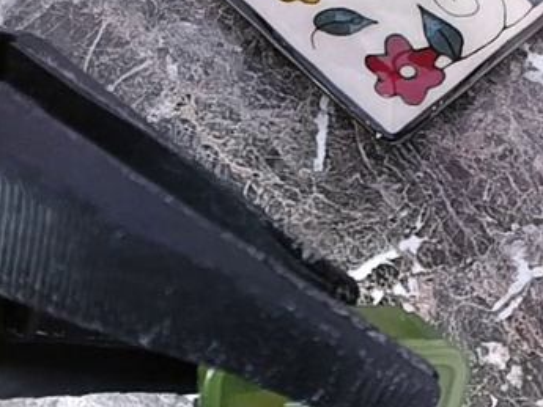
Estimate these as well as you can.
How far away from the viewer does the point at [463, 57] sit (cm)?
Somewhere near 25.5 cm.
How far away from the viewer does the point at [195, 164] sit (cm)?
Somewhere near 8.7 cm.
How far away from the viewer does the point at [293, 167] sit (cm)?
Somewhere near 26.6 cm.
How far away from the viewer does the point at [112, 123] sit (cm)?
Somewhere near 8.1 cm.
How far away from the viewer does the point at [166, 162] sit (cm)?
Somewhere near 8.5 cm.
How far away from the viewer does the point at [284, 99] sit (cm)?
Somewhere near 27.6 cm.
